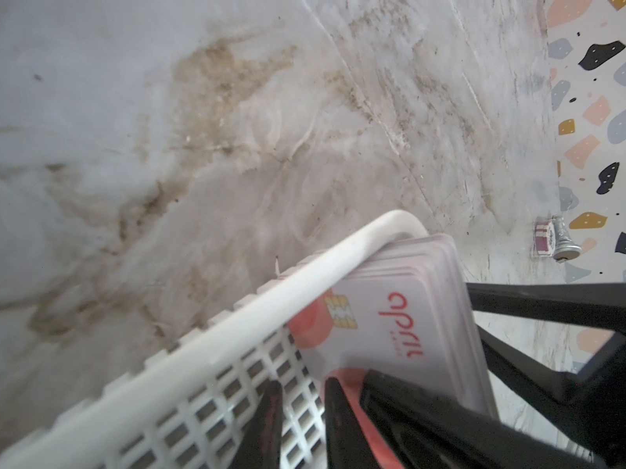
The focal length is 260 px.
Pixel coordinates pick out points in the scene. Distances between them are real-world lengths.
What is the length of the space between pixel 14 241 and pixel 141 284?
0.028 m

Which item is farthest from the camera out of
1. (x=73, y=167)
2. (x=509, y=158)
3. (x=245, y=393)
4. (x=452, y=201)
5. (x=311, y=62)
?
(x=509, y=158)

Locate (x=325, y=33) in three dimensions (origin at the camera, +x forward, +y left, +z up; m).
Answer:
(0.129, -0.005, 0.089)

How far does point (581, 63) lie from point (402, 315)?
0.591 metres

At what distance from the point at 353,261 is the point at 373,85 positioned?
4.59 inches

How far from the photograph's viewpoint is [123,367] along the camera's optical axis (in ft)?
0.233

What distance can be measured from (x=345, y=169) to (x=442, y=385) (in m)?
0.092

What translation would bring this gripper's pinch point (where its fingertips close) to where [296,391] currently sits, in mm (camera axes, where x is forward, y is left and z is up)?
(10, 2, -3)

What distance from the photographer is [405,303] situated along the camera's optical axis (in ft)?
0.230

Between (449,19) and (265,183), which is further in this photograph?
(449,19)

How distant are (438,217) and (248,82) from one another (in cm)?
14.3

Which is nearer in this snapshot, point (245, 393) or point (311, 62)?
point (245, 393)

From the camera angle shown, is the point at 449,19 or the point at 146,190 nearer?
the point at 146,190

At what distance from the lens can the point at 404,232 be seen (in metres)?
0.084

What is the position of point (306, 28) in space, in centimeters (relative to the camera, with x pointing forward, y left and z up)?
(12.2, 0.3, 8.6)

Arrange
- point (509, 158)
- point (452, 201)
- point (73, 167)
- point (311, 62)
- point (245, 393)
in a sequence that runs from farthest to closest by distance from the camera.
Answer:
point (509, 158) → point (452, 201) → point (311, 62) → point (245, 393) → point (73, 167)

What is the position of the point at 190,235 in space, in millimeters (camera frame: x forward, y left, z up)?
(85, 40, -1)

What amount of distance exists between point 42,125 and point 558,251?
461mm

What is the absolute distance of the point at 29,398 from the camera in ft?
0.194

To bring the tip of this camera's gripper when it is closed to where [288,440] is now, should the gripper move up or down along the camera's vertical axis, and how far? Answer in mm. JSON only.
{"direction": "down", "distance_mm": 19}

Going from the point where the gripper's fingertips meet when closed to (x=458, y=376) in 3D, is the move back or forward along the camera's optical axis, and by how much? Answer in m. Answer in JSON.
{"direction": "back", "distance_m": 0.020}

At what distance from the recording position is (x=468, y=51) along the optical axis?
0.228 m

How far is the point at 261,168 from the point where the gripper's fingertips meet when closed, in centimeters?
8.1

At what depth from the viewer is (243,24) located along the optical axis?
102 millimetres

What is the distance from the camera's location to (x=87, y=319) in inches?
2.65

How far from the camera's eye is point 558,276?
375 mm

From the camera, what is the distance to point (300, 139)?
0.115 meters
